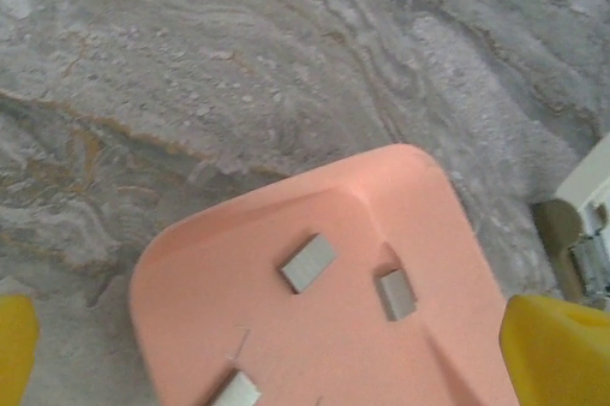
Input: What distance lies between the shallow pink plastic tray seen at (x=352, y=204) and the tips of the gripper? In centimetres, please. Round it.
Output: The gap between the jaw tips and the shallow pink plastic tray seen at (x=352, y=204) is about 13 cm.
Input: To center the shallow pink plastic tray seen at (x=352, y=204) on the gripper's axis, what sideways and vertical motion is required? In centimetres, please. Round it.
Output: To center the shallow pink plastic tray seen at (x=352, y=204) on the tool axis, the gripper moves 4 cm right and 5 cm down.
